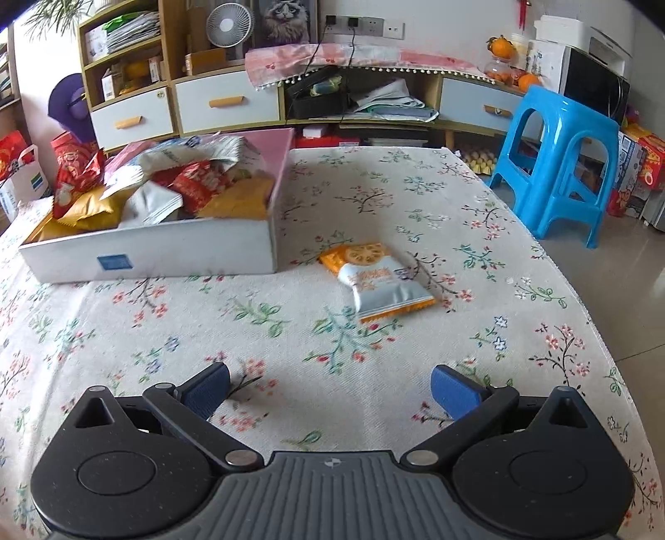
does the camera sit more than 290 mm from the orange-white packet No
